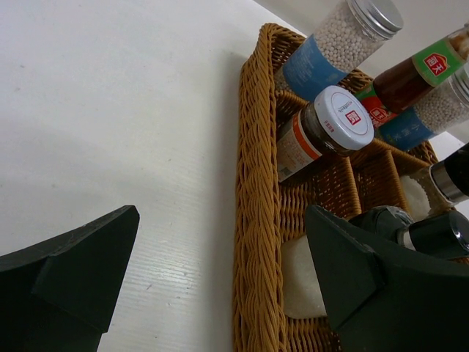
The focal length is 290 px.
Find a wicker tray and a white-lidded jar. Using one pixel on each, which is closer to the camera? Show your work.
Wicker tray: at (258, 218), depth ≈ 22.1 cm
White-lidded jar: at (359, 26), depth ≈ 25.3 cm
Comparison: 22.1 < 25.3
Answer: wicker tray
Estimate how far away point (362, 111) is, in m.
0.259
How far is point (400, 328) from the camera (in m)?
0.067
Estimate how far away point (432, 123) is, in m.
0.335
